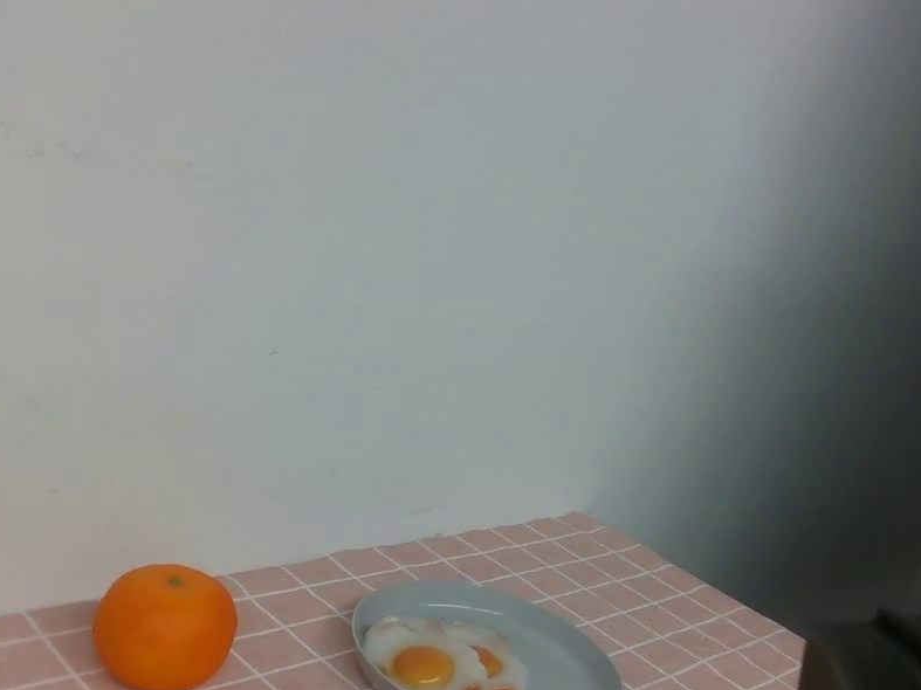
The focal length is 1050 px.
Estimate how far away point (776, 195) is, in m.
1.02
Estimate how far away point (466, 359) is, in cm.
82.8
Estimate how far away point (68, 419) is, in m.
0.62
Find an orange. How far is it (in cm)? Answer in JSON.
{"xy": [167, 615], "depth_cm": 57.8}
